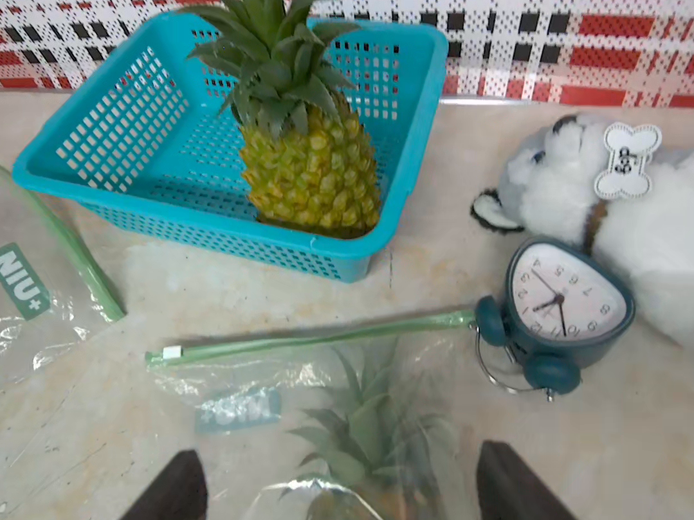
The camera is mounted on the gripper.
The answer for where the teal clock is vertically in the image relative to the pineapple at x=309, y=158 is down.
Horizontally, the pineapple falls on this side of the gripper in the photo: left
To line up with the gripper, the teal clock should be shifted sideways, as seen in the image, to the left.
